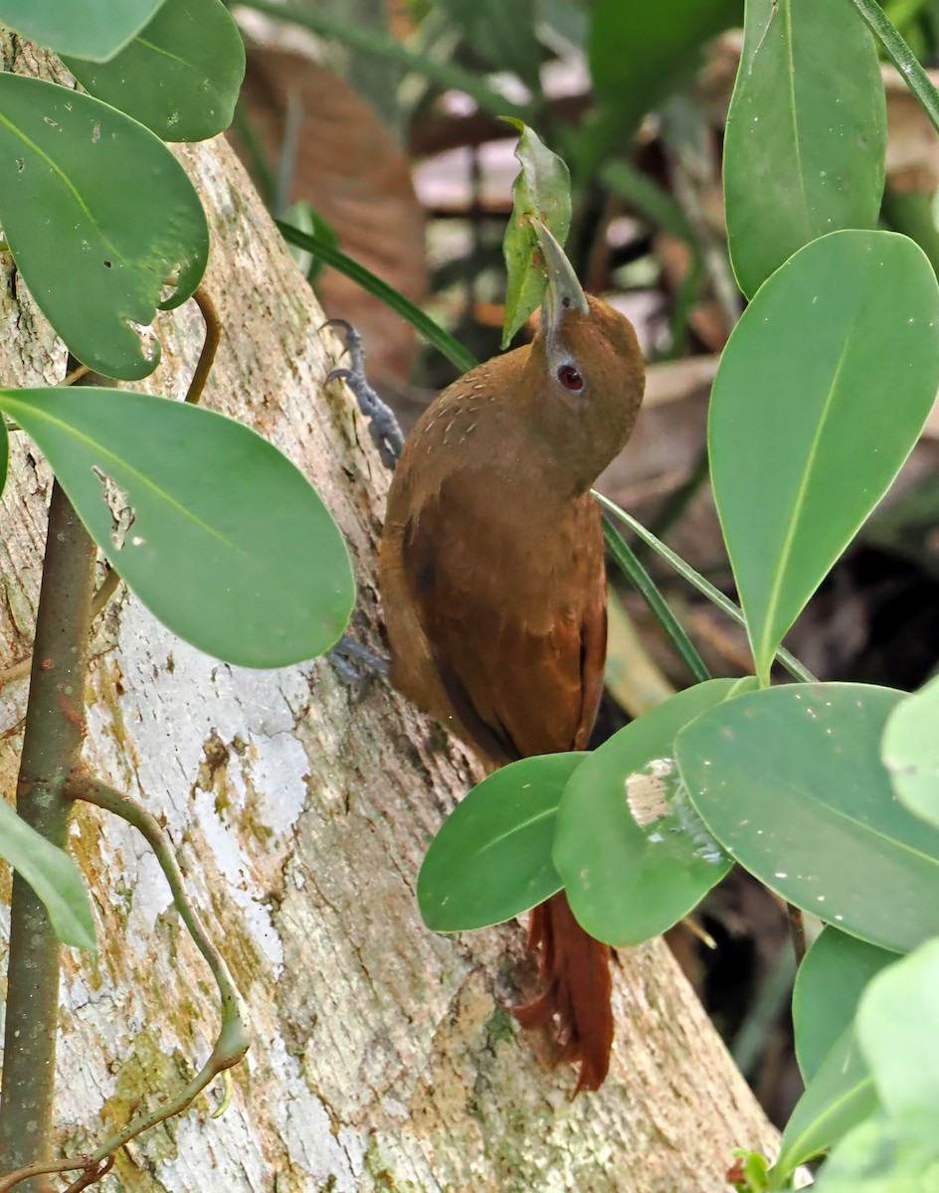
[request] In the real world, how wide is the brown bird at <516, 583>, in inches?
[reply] Close to 1.8 in.
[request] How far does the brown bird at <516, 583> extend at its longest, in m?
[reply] I make the brown bird at <516, 583> about 0.180 m.
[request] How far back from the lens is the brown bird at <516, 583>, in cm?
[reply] It's 42.3 cm away.
